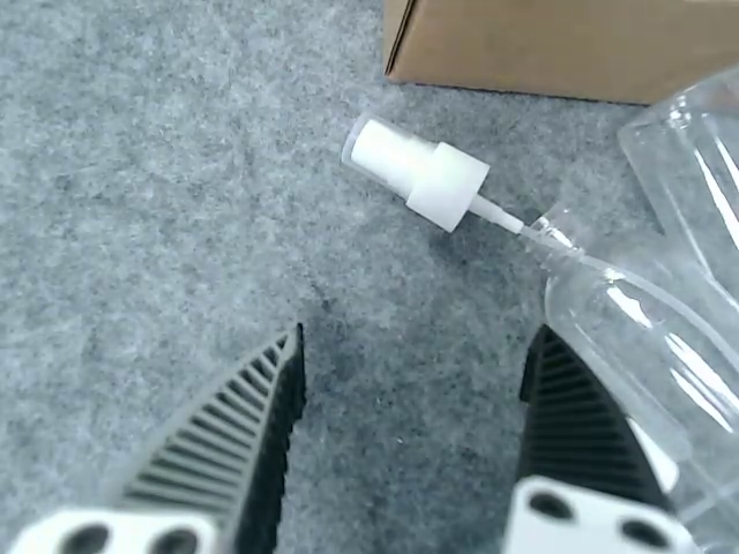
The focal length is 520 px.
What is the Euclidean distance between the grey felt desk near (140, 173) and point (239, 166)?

Just about 2.7 cm.

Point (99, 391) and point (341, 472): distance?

Approximately 6.6 cm.

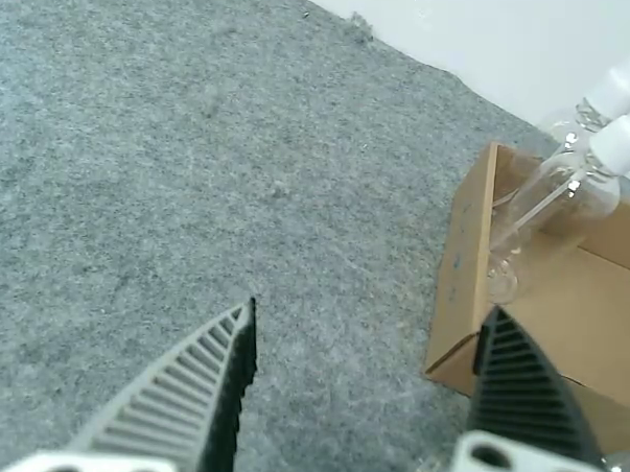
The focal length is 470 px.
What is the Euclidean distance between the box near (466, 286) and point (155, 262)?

Just about 16.6 cm.

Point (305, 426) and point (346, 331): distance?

Approximately 5.6 cm.

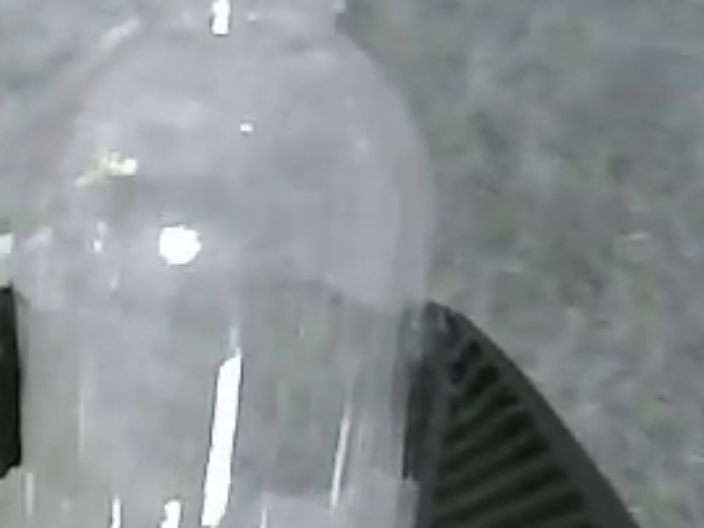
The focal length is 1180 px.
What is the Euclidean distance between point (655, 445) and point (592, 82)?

Just about 6.7 cm.

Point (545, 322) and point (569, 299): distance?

Approximately 0.6 cm.

